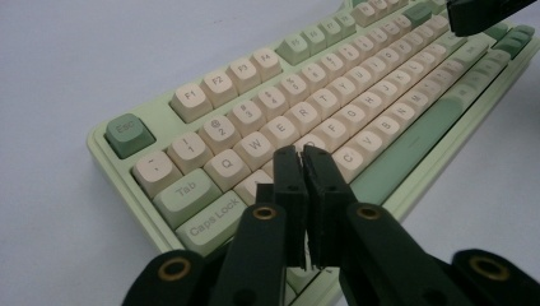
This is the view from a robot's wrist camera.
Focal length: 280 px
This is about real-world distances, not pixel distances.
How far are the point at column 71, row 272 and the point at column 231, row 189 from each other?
87 mm
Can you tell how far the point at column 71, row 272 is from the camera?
133 mm
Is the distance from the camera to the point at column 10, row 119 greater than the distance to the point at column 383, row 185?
Yes
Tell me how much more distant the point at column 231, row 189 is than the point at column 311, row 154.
51 mm
